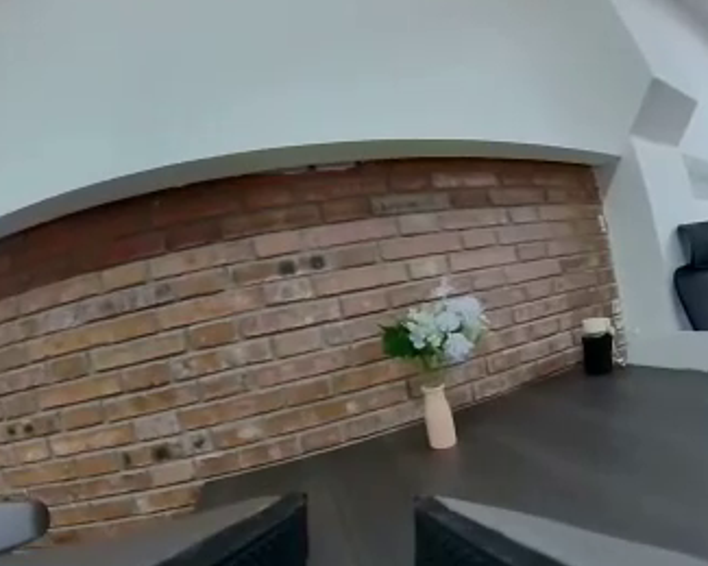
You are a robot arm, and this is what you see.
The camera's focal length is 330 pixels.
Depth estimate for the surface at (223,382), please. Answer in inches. 26.9 inches
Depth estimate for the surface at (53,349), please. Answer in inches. 23.7 inches
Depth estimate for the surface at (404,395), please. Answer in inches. 30.3 inches
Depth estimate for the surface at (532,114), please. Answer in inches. 32.4 inches
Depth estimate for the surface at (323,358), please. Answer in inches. 29.2 inches
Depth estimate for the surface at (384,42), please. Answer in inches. 29.4 inches
